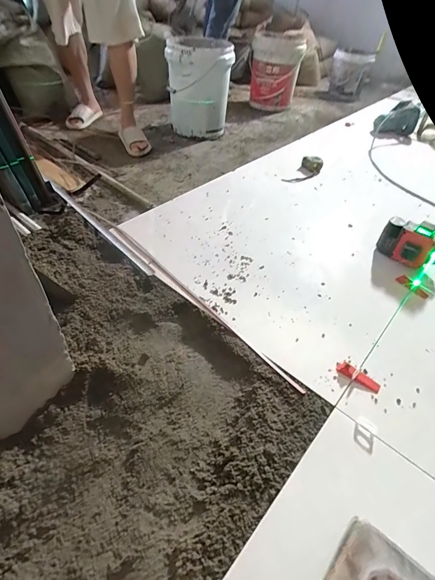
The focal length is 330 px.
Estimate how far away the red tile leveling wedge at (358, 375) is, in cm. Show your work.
Opposite edges: (336, 364), (380, 389)
Physical size ≈ 10.0 cm
Apparent size = √((380 - 336)² + (389 - 364)²) = 51 px
Distance = focal length · physical size / apparent size = 330 · 10.0 / 51 = 64.7 cm
